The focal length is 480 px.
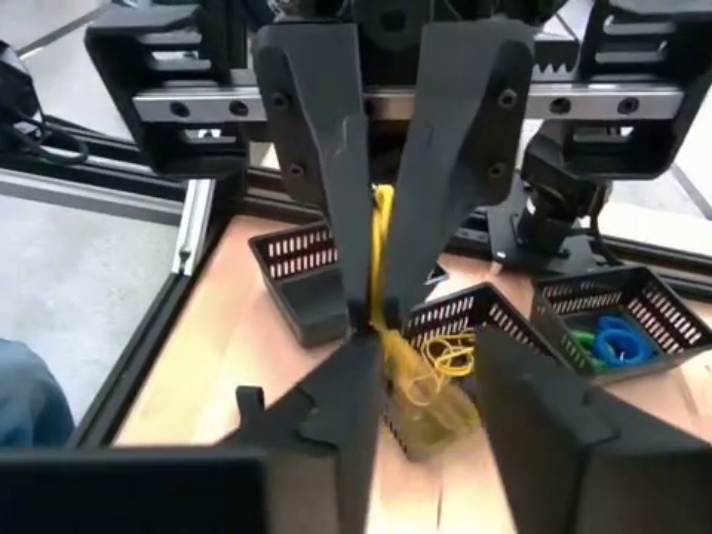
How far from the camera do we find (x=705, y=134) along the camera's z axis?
10.663 ft

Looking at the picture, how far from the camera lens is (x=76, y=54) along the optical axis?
263.5cm

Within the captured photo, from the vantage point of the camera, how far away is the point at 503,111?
13.4 centimetres

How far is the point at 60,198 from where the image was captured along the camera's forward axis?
1782 mm

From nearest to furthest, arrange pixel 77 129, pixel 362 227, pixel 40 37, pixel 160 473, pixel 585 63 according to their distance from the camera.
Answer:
pixel 160 473
pixel 362 227
pixel 585 63
pixel 77 129
pixel 40 37

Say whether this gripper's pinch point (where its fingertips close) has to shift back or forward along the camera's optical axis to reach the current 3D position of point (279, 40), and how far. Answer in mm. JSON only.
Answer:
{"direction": "forward", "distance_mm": 21}

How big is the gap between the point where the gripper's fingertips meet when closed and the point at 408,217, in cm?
3.0

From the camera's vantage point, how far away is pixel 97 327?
1.392 metres

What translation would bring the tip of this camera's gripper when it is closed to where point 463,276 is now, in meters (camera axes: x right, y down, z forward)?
(0.101, -0.007, 0.416)

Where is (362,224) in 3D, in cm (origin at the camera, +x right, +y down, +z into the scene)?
(0.2, -1.0, 10.8)

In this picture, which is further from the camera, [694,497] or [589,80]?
[589,80]

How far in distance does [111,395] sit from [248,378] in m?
0.099

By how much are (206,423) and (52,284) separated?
4.502ft

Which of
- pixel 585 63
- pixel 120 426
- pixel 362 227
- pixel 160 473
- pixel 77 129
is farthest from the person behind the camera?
pixel 77 129

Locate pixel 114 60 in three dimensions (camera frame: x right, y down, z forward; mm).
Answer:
(-75, -65, 155)

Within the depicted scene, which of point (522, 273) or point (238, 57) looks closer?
point (238, 57)

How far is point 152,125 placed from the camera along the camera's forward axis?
17.3cm

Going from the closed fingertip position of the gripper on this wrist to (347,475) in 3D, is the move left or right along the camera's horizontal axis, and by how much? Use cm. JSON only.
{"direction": "left", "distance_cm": 1.9}

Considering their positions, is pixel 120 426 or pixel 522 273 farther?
pixel 522 273

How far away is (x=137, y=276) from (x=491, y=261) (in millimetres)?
1305

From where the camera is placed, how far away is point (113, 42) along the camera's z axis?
6.03 inches

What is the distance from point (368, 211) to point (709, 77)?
0.367 ft

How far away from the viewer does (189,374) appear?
0.395 meters

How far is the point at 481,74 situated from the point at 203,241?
41.3cm

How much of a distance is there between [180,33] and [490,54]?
0.098 m

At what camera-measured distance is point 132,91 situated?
6.39 inches

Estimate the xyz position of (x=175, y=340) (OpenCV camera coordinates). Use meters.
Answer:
(-0.151, 0.062, 0.418)
